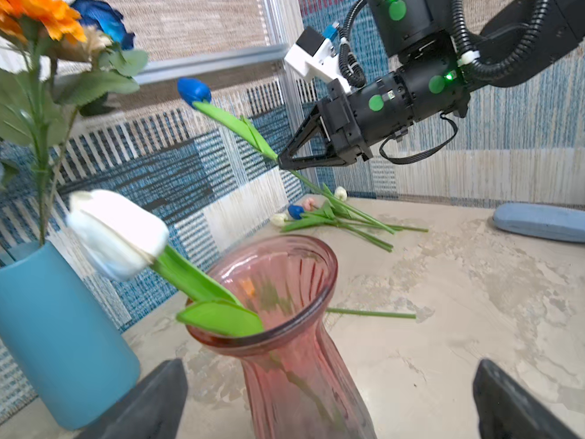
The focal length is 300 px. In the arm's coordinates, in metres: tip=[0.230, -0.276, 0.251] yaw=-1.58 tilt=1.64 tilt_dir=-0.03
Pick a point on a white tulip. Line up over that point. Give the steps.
White tulip: pixel (122, 235)
Going straight down, the gripper lands: below the picture
Offset right in the picture ≈ -0.083 m
Offset up in the picture ≈ 0.053 m
Picture right, in the arm's axes = (cos(yaw), sin(yaw)) = (cos(-1.58), sin(-1.58)) = (-0.009, -1.000)
Picture up, in the arm's axes = (-sin(yaw), cos(yaw)) = (1.000, -0.009)
Move = offset right * picture right + offset up * picture up = -0.083 * (-0.009, -1.000) + 0.053 * (1.000, -0.009) = (0.054, 0.083) m
New position = tip + move = (0.230, -0.276) + (0.054, 0.083) = (0.284, -0.193) m
Distance to move = sqrt(0.054^2 + 0.083^2) = 0.099 m
Already lined up (within 0.02 m)? 0.099 >= 0.02, so no
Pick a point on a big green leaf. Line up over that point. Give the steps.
Big green leaf: pixel (1, 96)
Going straight down, the gripper lands: below the picture
Offset right in the picture ≈ -0.302 m
Offset up in the picture ≈ 0.255 m
Picture right, in the arm's axes = (cos(yaw), sin(yaw)) = (cos(-1.58), sin(-1.58)) = (-0.009, -1.000)
Picture up, in the arm's axes = (-sin(yaw), cos(yaw)) = (1.000, -0.009)
Move = offset right * picture right + offset up * picture up = -0.302 * (-0.009, -1.000) + 0.255 * (1.000, -0.009) = (0.258, 0.300) m
New position = tip + move = (0.230, -0.276) + (0.258, 0.300) = (0.488, 0.024) m
Distance to move = sqrt(0.258^2 + 0.300^2) = 0.396 m
Already lined up (within 0.02 m)? 0.396 >= 0.02, so no
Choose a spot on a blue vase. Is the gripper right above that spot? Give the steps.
Blue vase: pixel (72, 353)
Going straight down, the gripper lands: below the picture
Offset right in the picture ≈ -0.332 m
Offset up in the picture ≈ 0.199 m
Picture right, in the arm's axes = (cos(yaw), sin(yaw)) = (cos(-1.58), sin(-1.58)) = (-0.009, -1.000)
Picture up, in the arm's axes = (-sin(yaw), cos(yaw)) = (1.000, -0.009)
Move = offset right * picture right + offset up * picture up = -0.332 * (-0.009, -1.000) + 0.199 * (1.000, -0.009) = (0.202, 0.330) m
New position = tip + move = (0.230, -0.276) + (0.202, 0.330) = (0.432, 0.054) m
Distance to move = sqrt(0.202^2 + 0.330^2) = 0.387 m
Lined up (within 0.02 m)? 0.387 >= 0.02, so no
